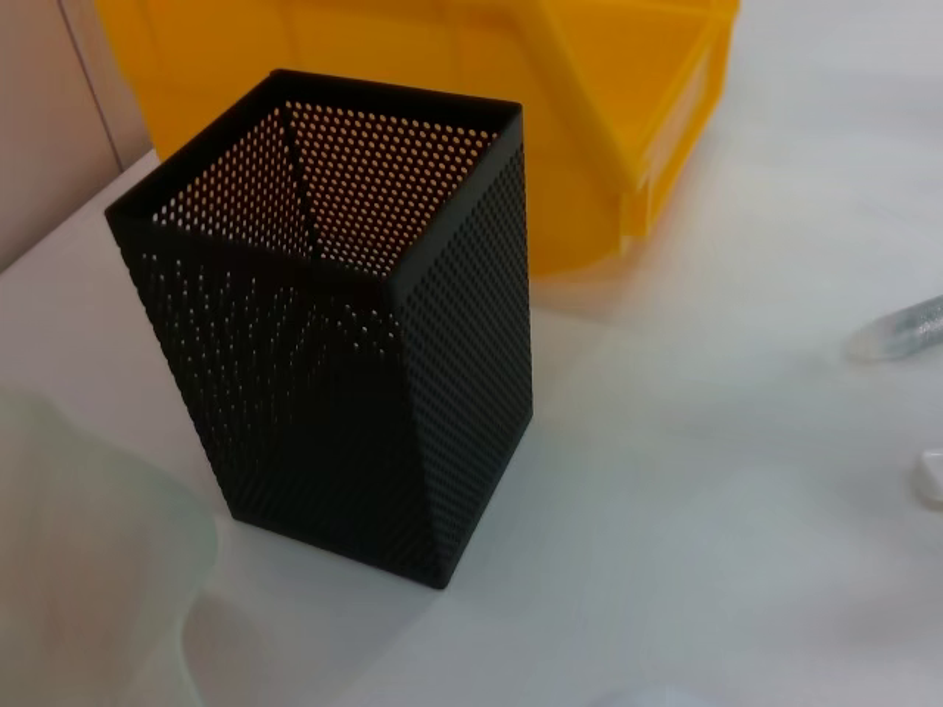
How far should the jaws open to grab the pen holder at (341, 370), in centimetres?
10.1 cm
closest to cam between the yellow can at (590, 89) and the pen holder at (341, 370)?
the pen holder
